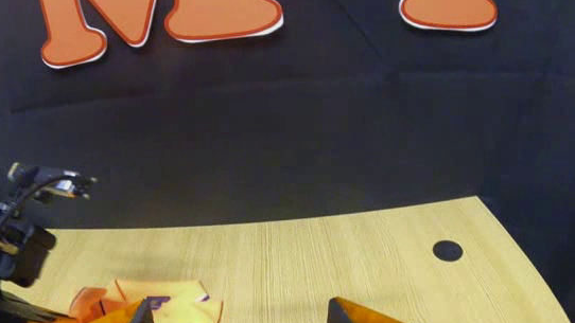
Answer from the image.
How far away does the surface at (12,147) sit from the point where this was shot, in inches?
18.9 in

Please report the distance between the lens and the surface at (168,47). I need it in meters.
0.401 m

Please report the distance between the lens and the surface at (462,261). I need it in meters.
0.491 m

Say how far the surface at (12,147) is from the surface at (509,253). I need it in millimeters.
920 mm

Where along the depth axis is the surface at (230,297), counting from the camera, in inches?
18.6 in

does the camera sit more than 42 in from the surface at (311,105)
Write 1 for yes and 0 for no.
0

